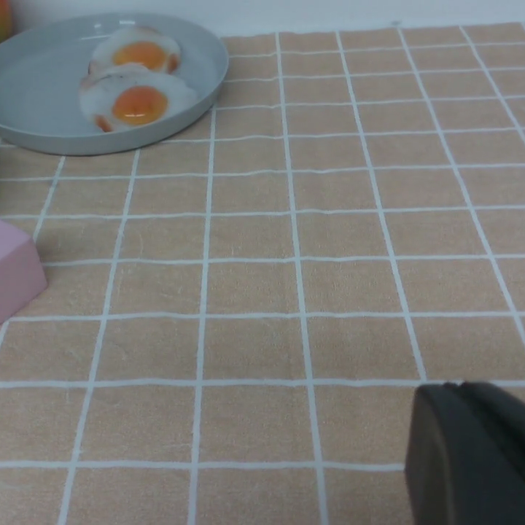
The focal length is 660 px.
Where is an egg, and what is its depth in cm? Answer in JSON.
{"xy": [132, 95], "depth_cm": 45.4}
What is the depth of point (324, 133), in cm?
42.8
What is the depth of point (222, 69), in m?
0.47
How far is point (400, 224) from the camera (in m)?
0.36
